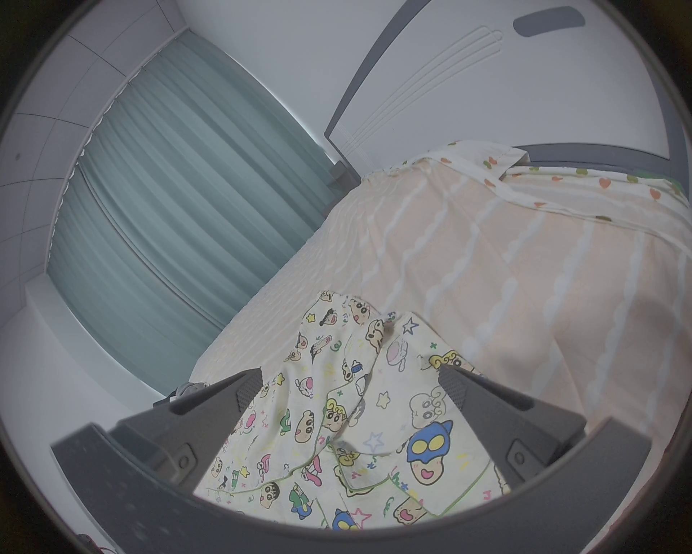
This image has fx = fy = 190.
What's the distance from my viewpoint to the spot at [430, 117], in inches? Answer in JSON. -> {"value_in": 16.7}
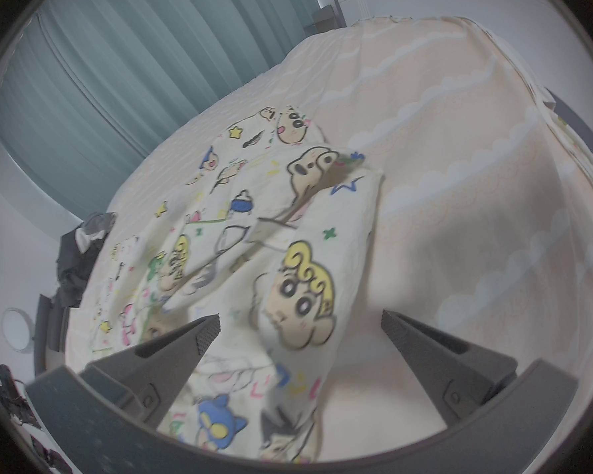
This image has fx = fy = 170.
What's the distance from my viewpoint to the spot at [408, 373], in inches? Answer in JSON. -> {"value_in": 2.4}
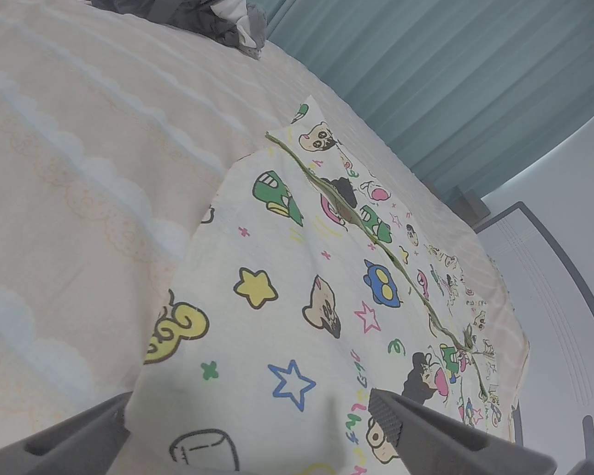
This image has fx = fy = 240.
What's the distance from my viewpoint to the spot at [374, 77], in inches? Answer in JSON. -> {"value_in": 51.6}
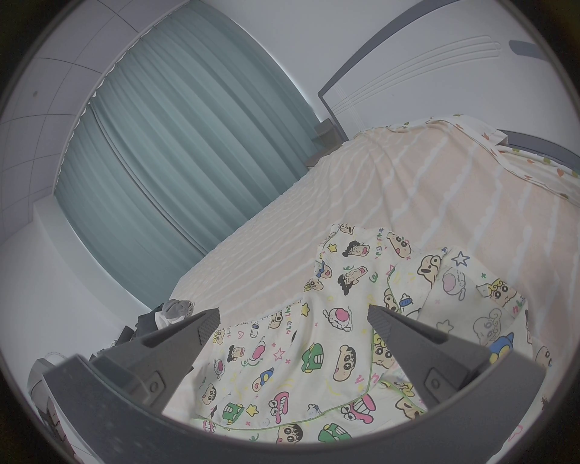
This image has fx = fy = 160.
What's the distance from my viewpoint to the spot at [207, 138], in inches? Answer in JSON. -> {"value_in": 45.9}
